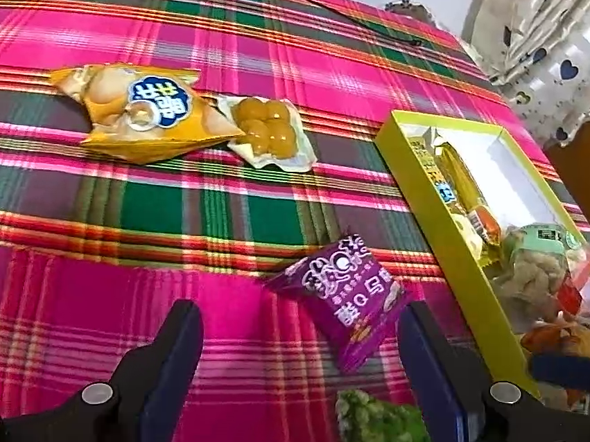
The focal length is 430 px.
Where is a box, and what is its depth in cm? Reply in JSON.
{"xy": [516, 194], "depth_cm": 38.0}
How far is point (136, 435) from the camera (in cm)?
6.6
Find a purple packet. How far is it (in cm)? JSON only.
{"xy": [355, 303], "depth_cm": 20.8}
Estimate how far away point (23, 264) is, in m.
0.188
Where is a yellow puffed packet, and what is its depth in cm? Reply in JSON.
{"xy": [147, 116], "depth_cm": 23.0}
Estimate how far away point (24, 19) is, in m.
0.328
